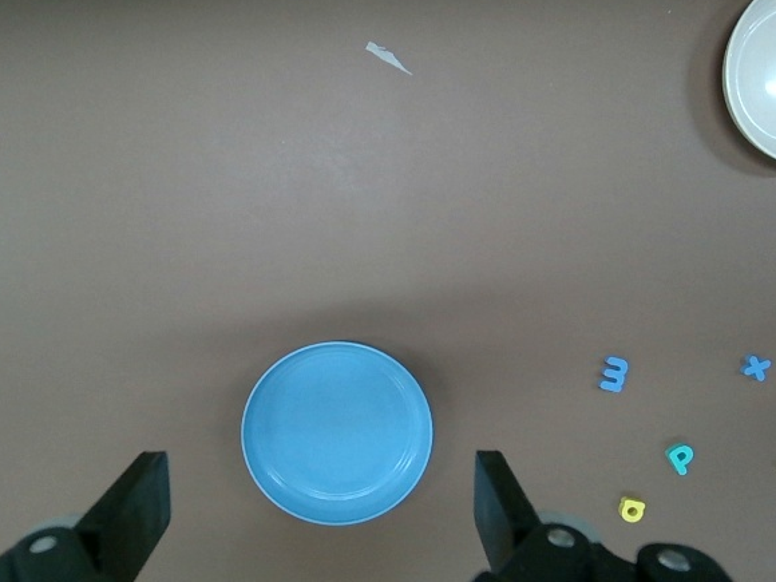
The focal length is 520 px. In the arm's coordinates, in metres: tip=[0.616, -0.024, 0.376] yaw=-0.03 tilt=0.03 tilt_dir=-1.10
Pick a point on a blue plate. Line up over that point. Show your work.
Blue plate: pixel (339, 418)
Going straight down, the gripper lands at: (341, 284)
Error right in the image ≈ -0.006 m
Error up in the image ≈ -0.141 m
Image right, in the arm's axes = (cos(yaw), sin(yaw)) = (cos(-0.03), sin(-0.03)) = (1.000, -0.030)
Image up, in the arm's axes = (-sin(yaw), cos(yaw)) = (0.030, 1.000)
Move = error right × image right + error up × image up = -0.006 × (1.000, -0.030) + (-0.141) × (0.030, 1.000) = (-0.010, -0.141) m
New position = tip + move = (0.616, -0.024) + (-0.010, -0.141) = (0.606, -0.165) m
Distance to move = √((-0.010)² + (-0.141)²) = 0.141 m
Lined up before moving (within 0.02 m)? 0.141 ≥ 0.02, so no
